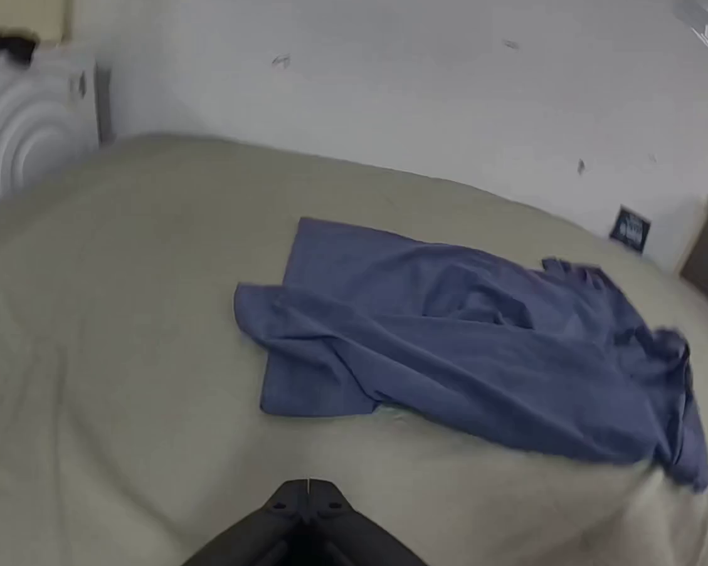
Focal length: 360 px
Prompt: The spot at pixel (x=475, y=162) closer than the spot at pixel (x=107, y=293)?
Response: No.

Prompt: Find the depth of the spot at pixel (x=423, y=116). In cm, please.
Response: Approximately 98.8 centimetres.

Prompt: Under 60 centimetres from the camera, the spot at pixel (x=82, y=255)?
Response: Yes.

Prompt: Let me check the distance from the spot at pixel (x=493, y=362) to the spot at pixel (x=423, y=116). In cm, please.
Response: Approximately 89.1 centimetres.

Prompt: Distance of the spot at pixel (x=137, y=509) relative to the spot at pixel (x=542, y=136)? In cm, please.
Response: Approximately 124.0 centimetres.

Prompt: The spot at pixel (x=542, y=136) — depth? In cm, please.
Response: Approximately 97.2 centimetres.

